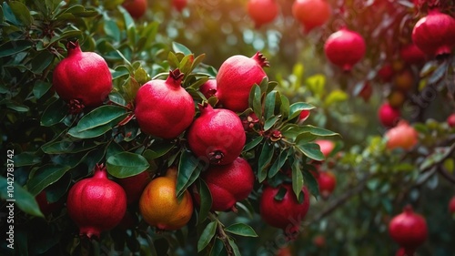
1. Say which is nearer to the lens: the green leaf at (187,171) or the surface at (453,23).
green leaf at (187,171)
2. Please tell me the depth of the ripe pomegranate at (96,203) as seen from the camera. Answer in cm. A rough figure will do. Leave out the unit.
106
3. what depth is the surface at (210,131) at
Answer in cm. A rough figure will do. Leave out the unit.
108
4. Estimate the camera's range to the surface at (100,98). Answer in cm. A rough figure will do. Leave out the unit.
114
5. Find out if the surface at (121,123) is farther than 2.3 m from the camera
No.
